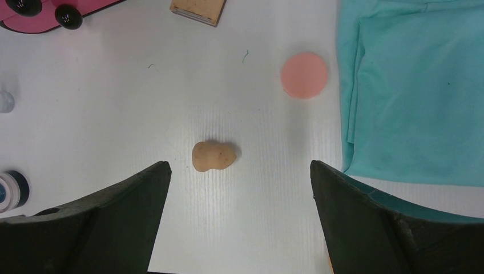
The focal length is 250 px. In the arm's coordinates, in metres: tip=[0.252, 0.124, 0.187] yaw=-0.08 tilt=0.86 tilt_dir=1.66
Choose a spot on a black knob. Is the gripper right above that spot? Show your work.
Black knob: pixel (68, 14)
Spot straight below the gripper: (265, 144)
Gap right in the picture ≈ -0.243 m
Gap up in the picture ≈ 0.166 m
Picture right, in the arm's axes = (cos(yaw), sin(yaw)) = (cos(-0.08), sin(-0.08)) = (0.997, -0.080)
Picture up, in the arm's axes = (-sin(yaw), cos(yaw)) = (0.080, 0.997)
Move = gap right × picture right + gap up × picture up = -0.243 × (0.997, -0.080) + 0.166 × (0.080, 0.997) = (-0.229, 0.185) m
New position = tip + move = (0.252, 0.124) + (-0.229, 0.185) = (0.023, 0.309) m
Length of the move = √((-0.229)² + 0.185²) = 0.294 m
Lined up (within 0.02 m)? 0.294 ≥ 0.02, so no
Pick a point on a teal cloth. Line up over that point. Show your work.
Teal cloth: pixel (410, 41)
Spot straight below the gripper: (265, 144)
Gap right in the picture ≈ 0.159 m
Gap up in the picture ≈ 0.115 m
Picture right, in the arm's axes = (cos(yaw), sin(yaw)) = (cos(-0.08), sin(-0.08)) = (0.997, -0.080)
Picture up, in the arm's axes = (-sin(yaw), cos(yaw)) = (0.080, 0.997)
Move = gap right × picture right + gap up × picture up = 0.159 × (0.997, -0.080) + 0.115 × (0.080, 0.997) = (0.168, 0.102) m
New position = tip + move = (0.252, 0.124) + (0.168, 0.102) = (0.420, 0.226) m
Length of the move = √(0.168² + 0.102²) = 0.197 m
Lined up already (within 0.02 m)? 0.197 ≥ 0.02, so no
